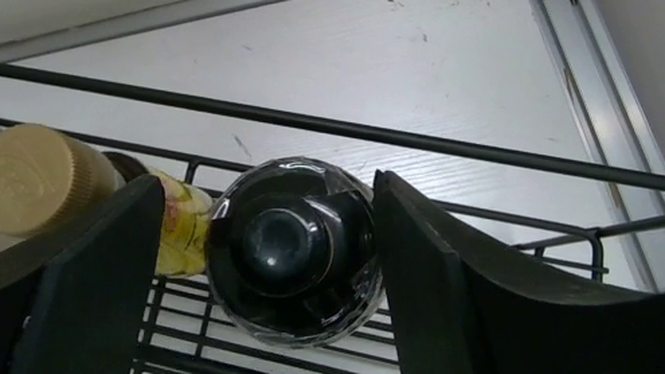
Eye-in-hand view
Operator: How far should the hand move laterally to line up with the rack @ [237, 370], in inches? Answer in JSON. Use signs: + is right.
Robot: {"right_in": -0.4}
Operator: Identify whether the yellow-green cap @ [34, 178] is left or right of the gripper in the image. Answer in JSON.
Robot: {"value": "left"}
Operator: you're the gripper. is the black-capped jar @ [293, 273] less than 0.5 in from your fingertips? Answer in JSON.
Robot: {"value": false}
